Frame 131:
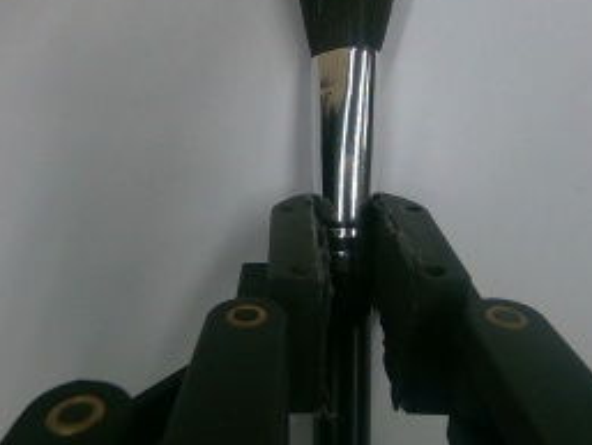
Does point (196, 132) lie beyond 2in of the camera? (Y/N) Y.
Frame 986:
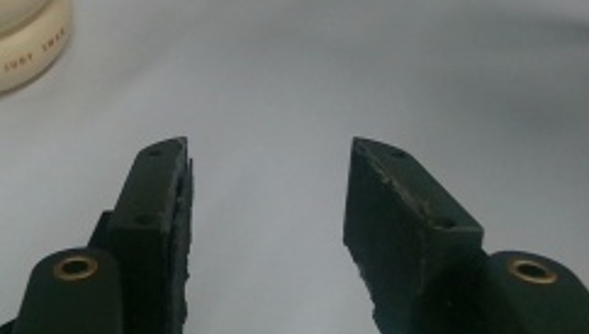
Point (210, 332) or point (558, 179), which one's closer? point (210, 332)
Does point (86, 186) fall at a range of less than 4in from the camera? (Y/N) N.
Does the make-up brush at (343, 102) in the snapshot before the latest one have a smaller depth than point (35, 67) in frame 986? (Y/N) Y.
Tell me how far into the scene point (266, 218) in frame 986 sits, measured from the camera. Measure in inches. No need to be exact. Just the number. 9
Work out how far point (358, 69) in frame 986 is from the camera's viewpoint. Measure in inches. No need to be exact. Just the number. 12
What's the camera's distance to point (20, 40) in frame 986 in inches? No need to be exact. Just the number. 9
